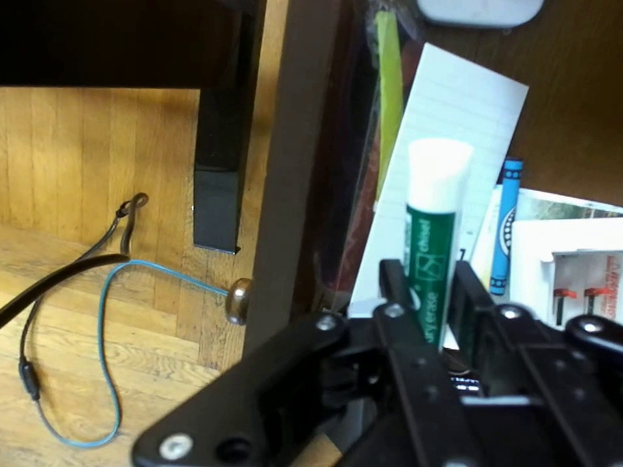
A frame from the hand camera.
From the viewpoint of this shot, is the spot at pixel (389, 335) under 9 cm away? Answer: No.
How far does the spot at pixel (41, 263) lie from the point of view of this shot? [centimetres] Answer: Approximately 99 cm.
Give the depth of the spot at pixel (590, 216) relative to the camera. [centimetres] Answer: Approximately 23 cm.
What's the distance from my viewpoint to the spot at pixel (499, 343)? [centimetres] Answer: Approximately 11 cm.
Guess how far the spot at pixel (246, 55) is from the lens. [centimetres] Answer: Approximately 67 cm.
